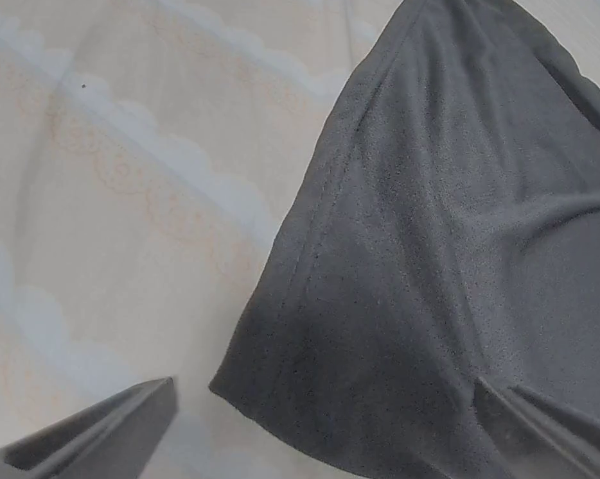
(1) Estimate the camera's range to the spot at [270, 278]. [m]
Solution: That's 0.116 metres.
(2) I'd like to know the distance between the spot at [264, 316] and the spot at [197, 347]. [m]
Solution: Around 0.024 metres.
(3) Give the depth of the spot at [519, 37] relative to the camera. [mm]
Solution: That's 243 millimetres.
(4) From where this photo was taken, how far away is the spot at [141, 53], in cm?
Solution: Approximately 13.8 centimetres.
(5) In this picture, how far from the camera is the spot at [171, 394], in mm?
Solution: About 94 millimetres.
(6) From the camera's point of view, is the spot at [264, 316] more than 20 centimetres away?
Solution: No
